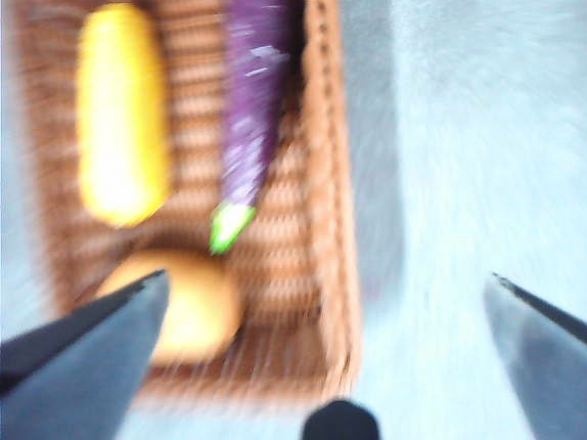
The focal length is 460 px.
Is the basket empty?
No, the basket has several items in it.

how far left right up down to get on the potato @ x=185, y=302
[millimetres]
Left 86 mm, down 83 mm.

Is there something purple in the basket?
Yes, there is.

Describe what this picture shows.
A blurry view from above of a brown woven basket on a pale surface, holding a long yellow item, a long purple item with a green tip and a rounded orange-tan item, with parts of a gripper at the bottom edge.

